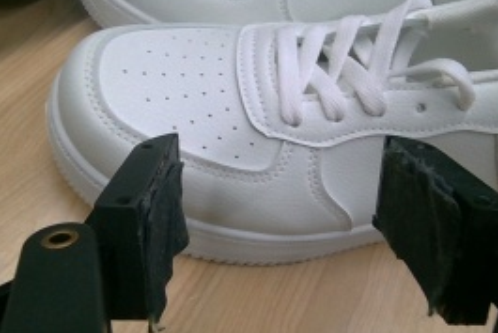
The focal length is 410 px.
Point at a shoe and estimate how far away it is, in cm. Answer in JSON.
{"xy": [282, 96], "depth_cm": 15.5}
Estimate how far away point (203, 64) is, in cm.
16.2
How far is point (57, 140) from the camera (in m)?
0.16
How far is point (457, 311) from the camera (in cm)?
7.9
